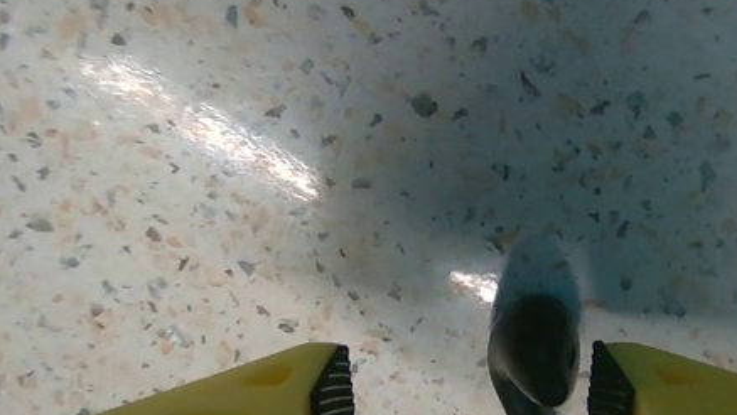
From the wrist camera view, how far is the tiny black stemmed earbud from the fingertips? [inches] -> 0.4
